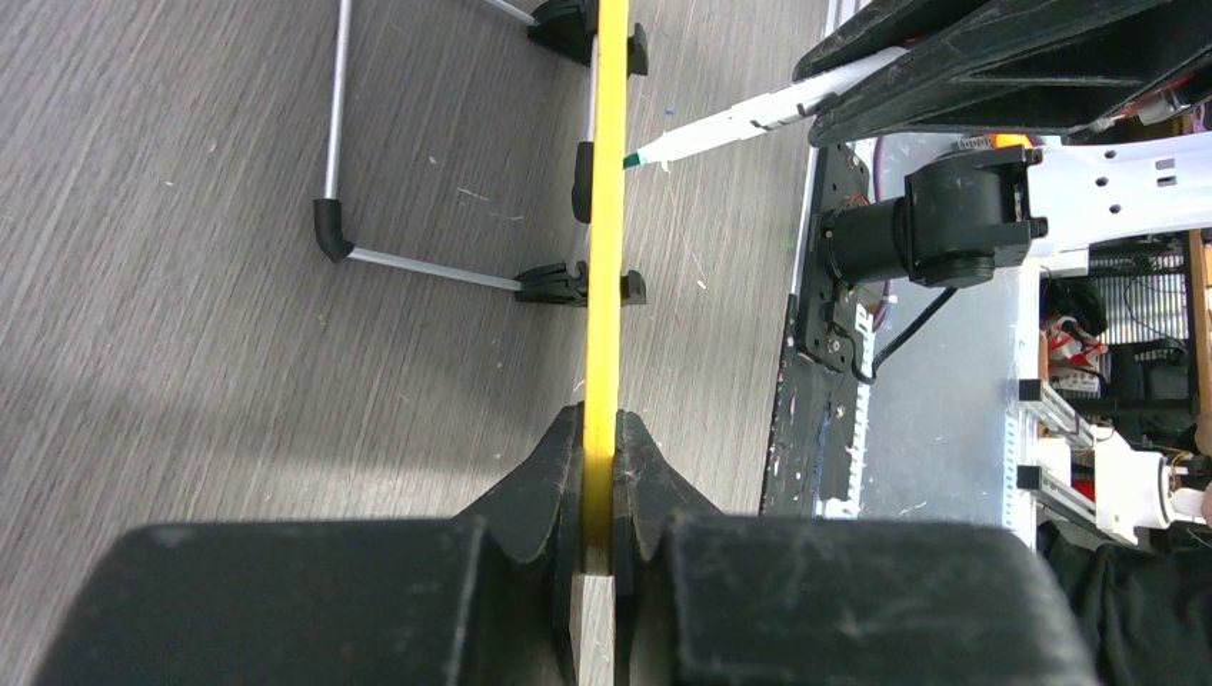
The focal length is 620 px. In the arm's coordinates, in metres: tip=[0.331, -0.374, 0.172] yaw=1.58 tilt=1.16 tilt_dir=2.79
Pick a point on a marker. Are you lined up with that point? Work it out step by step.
Marker: pixel (781, 107)
Where the gripper would land if lowered straight down: (378, 433)
Gap right in the image ≈ 0.043 m
Gap up in the image ≈ 0.086 m
Image right, in the arm's axes = (cos(yaw), sin(yaw)) = (cos(1.58), sin(1.58)) = (-0.009, 1.000)
Image up, in the arm's axes = (-sin(yaw), cos(yaw)) = (-1.000, -0.009)
Move = gap right × image right + gap up × image up = 0.043 × (-0.009, 1.000) + 0.086 × (-1.000, -0.009) = (-0.086, 0.042) m
Goal = tip + move = (0.331, -0.374) + (-0.086, 0.042) = (0.245, -0.332) m
Length of the move = √((-0.086)² + 0.042²) = 0.096 m
Lined up (within 0.02 m)? 0.096 ≥ 0.02, so no
